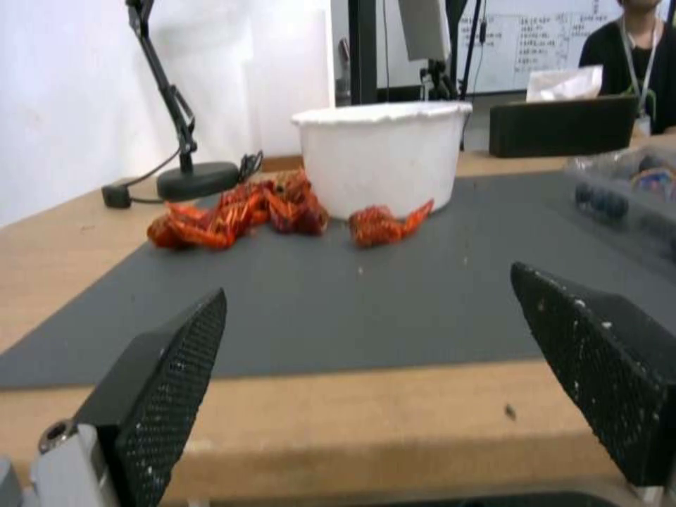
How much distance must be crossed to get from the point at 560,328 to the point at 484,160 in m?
0.638

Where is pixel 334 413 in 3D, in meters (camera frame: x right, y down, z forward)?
(0.000, 0.057, 0.169)

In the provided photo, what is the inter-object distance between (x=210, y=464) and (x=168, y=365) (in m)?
0.091

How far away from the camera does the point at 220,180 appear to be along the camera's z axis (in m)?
0.593

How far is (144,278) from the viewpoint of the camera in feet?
1.031

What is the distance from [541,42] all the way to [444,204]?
8.353 ft

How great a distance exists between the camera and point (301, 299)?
26.2 cm

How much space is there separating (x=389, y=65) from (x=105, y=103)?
2168 mm

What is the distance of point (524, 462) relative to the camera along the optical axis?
0.151 metres

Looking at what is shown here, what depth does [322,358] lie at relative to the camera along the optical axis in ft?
0.667

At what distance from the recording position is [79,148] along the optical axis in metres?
0.756

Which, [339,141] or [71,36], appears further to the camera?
[71,36]

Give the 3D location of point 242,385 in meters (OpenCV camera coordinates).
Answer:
(-0.050, 0.053, 0.189)

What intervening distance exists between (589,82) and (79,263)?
836 millimetres

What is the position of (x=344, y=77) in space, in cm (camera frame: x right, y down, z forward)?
(8.1, -99.4, 250.8)

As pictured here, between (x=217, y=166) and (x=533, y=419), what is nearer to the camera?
(x=533, y=419)

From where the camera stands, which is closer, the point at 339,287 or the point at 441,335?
the point at 441,335

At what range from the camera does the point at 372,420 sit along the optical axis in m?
0.163

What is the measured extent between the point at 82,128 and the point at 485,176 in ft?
2.700

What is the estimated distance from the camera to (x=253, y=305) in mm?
259

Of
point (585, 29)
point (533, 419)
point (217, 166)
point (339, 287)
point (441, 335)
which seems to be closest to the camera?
point (533, 419)

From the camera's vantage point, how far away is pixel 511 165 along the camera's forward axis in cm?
60.9

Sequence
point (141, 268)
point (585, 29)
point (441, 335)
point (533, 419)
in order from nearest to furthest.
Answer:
point (533, 419)
point (441, 335)
point (141, 268)
point (585, 29)
